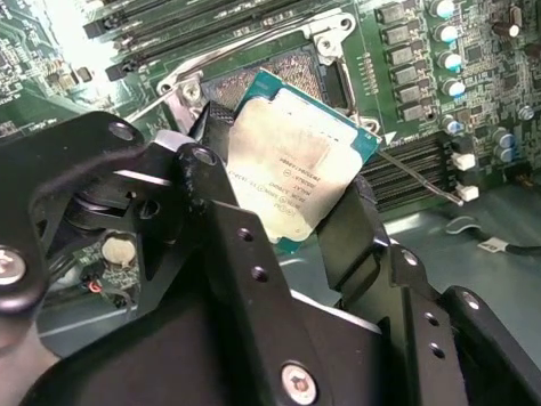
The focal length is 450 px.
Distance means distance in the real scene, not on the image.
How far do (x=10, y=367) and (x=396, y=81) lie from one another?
214mm

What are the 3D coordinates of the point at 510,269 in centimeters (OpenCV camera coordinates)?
(11.7, 3.2, 22.4)

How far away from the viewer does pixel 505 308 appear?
208 mm

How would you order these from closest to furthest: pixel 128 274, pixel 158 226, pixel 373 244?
pixel 158 226 < pixel 373 244 < pixel 128 274

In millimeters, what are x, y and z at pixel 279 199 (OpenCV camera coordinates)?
(3, -1, 152)

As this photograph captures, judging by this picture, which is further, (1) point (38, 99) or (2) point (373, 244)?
(1) point (38, 99)

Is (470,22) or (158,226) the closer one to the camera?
(158,226)

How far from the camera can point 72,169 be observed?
8.7 centimetres

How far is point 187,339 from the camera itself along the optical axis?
72 millimetres

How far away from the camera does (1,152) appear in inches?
3.17

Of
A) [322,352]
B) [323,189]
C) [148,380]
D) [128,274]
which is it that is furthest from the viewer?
[128,274]

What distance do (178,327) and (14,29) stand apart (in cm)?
20.2

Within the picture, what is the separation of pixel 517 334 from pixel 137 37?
0.216 m

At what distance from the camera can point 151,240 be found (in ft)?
0.361

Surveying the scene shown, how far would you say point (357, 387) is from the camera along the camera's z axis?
81mm

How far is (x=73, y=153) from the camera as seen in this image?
90 millimetres

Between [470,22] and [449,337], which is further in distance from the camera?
[470,22]

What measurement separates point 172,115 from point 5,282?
0.607ft

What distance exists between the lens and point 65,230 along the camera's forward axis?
9.8 centimetres

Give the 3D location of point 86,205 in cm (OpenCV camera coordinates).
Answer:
(-4.2, 0.1, 10.1)

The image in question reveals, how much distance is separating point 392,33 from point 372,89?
3.0 cm

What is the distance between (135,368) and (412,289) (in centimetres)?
6.8

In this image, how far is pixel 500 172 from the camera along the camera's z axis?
0.877 ft
